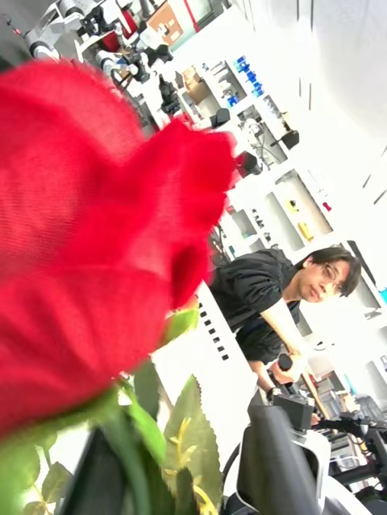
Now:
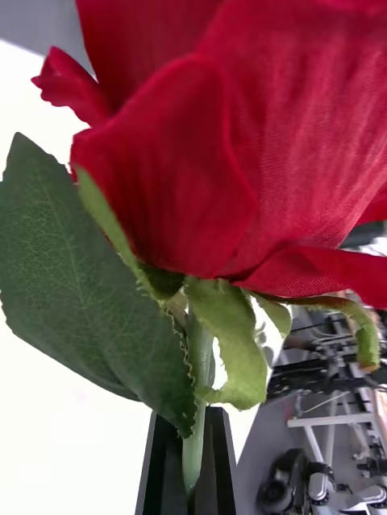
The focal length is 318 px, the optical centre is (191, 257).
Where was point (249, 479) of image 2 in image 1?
out of view
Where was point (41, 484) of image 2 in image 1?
out of view
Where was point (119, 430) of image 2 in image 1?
out of view
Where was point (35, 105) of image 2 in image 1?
out of view
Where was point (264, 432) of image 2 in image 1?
out of view
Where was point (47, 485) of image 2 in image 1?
out of view
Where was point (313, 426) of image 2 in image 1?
out of view
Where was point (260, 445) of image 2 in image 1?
out of view
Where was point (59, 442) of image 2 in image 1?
out of view
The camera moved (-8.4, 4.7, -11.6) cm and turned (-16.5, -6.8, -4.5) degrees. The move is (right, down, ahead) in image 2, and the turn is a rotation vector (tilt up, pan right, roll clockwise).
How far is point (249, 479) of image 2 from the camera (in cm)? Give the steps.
In image 1: out of view, so can't triangulate
Estimated depth ≈ 199.2 cm
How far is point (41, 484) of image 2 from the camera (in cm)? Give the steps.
In image 1: out of view, so can't triangulate
Estimated depth ≈ 28.3 cm
